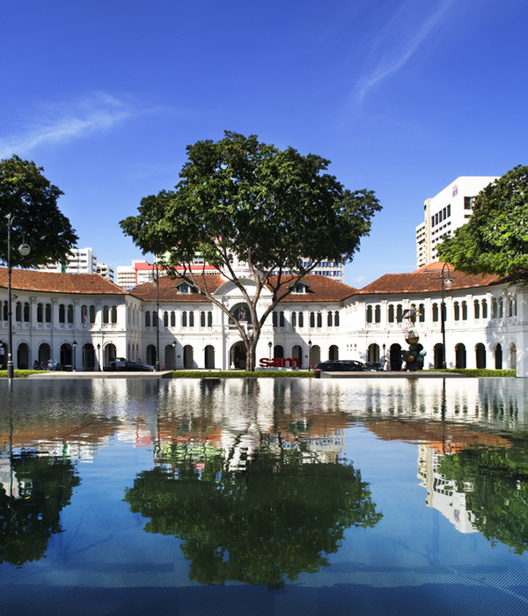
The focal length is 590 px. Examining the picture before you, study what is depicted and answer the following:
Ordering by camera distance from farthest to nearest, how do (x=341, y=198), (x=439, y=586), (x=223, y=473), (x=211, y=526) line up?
(x=341, y=198), (x=223, y=473), (x=211, y=526), (x=439, y=586)

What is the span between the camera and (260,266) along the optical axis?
133 ft

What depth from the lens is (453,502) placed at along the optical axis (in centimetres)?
585

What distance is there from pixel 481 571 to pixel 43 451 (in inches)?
261

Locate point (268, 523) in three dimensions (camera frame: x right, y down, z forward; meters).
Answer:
(0.04, 1.85, 5.11)

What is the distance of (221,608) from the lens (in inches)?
142

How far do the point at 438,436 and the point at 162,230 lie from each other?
2664 centimetres

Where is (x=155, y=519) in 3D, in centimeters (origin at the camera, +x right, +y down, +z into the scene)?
(-96, 187, 526)

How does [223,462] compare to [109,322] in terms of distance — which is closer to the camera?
[223,462]

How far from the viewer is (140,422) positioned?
476 inches

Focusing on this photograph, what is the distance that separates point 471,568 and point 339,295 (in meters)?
63.2

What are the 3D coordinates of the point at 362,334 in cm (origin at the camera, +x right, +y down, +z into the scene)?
(1006, 275, 6097)

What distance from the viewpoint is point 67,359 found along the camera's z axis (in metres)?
61.2

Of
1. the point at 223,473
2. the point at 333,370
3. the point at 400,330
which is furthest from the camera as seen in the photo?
the point at 400,330

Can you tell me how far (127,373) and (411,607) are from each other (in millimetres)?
36839

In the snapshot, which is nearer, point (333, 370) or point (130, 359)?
point (333, 370)

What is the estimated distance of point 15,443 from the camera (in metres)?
9.59

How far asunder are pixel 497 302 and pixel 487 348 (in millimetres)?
4394

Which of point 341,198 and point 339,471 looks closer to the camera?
point 339,471

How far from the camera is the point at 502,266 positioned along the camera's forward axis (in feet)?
126

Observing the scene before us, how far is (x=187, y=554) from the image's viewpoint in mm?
4418

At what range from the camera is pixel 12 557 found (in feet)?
14.3

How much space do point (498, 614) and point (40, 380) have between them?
32.7 metres
